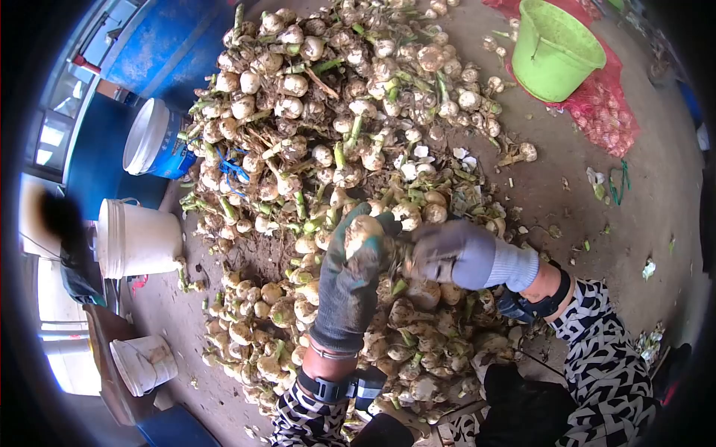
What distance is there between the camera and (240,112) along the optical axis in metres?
0.38

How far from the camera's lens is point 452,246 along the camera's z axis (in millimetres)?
228

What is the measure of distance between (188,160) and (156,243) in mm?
348

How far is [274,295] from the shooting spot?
0.56 meters

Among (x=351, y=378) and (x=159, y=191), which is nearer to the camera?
(x=351, y=378)

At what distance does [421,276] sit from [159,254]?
961mm

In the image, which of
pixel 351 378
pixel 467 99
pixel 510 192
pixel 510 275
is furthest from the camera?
pixel 510 192

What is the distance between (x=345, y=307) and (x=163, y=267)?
2.987 ft

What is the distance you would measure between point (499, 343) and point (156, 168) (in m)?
1.16

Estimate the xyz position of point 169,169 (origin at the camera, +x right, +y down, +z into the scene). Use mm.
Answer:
(-723, -184, 584)

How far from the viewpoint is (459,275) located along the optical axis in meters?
0.22

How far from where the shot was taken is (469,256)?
219 mm

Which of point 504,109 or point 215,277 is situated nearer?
point 504,109

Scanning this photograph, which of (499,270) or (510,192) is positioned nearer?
(499,270)

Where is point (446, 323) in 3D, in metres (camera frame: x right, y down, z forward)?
(0.134, 0.178, 0.352)

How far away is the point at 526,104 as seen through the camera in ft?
1.61

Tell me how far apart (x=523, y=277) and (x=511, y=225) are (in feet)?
1.09

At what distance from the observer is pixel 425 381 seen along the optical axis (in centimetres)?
39.2

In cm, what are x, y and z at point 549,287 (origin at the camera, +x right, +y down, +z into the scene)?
(21.4, 8.0, 20.1)

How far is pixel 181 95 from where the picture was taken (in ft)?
1.86

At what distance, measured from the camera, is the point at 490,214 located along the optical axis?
18.35 inches

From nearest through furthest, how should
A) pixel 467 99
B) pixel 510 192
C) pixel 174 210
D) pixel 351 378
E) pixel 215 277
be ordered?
pixel 351 378 < pixel 467 99 < pixel 510 192 < pixel 215 277 < pixel 174 210

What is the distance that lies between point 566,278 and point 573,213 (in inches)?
16.18
